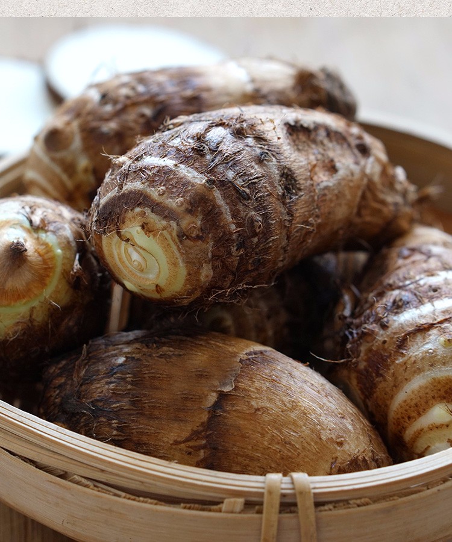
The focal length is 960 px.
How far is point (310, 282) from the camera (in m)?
0.328
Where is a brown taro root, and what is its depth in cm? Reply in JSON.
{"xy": [209, 406], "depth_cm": 27.0}
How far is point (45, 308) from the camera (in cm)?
28.0
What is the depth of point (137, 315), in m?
0.312
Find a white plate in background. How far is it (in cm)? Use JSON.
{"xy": [120, 55], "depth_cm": 47.8}
